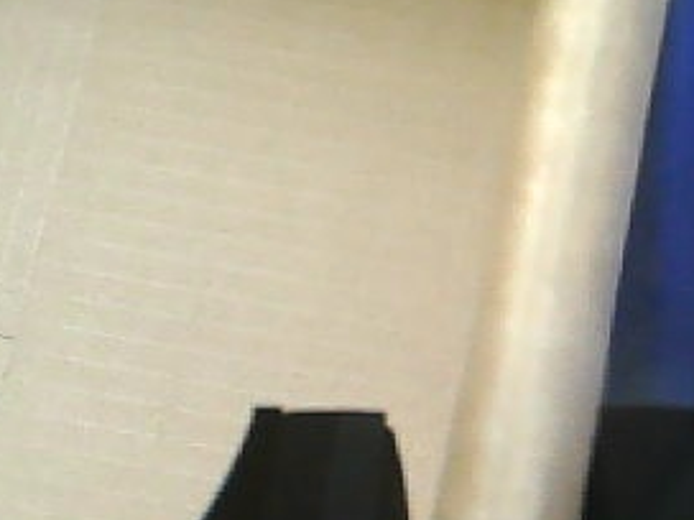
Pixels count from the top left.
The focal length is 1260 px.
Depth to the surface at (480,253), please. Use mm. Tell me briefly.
The surface at (480,253) has a depth from the camera of 315 mm.
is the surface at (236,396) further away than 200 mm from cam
yes
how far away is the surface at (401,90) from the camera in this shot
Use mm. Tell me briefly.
The surface at (401,90) sits 323 mm from the camera.
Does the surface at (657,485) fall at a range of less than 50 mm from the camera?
no
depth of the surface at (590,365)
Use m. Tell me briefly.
Relative to the camera, the surface at (590,365) sits at a depth of 0.107 m.
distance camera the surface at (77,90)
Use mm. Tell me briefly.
The camera sees the surface at (77,90) at a depth of 337 mm.
